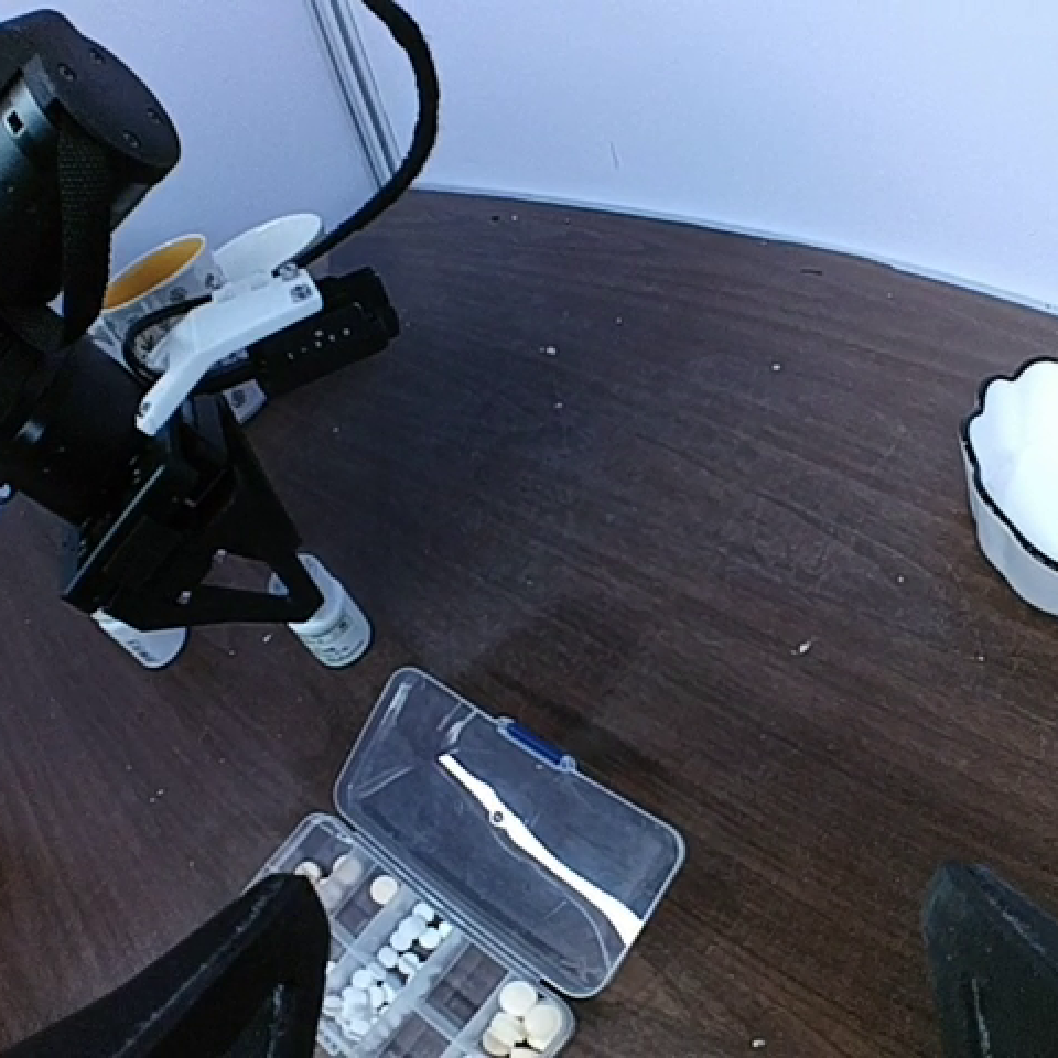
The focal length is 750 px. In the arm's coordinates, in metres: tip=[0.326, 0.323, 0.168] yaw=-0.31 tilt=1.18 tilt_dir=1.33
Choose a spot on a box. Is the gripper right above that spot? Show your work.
Box: at (545, 871)
Going straight down, the gripper lands at: (706, 1020)
Gap right in the picture ≈ -0.050 m
Gap up in the picture ≈ 0.051 m
Picture right, in the arm's axes = (cos(yaw), sin(yaw)) = (cos(-0.31), sin(-0.31)) = (0.952, -0.305)
Picture up, in the arm's axes = (-sin(yaw), cos(yaw)) = (0.305, 0.952)
Move = gap right × picture right + gap up × picture up = -0.050 × (0.952, -0.305) + 0.051 × (0.305, 0.952) = (-0.032, 0.064) m
New position = tip + move = (0.326, 0.323) + (-0.032, 0.064) = (0.294, 0.387) m
Distance to move = √((-0.032)² + 0.064²) = 0.072 m
Lined up (within 0.02 m)? 0.072 ≥ 0.02, so no
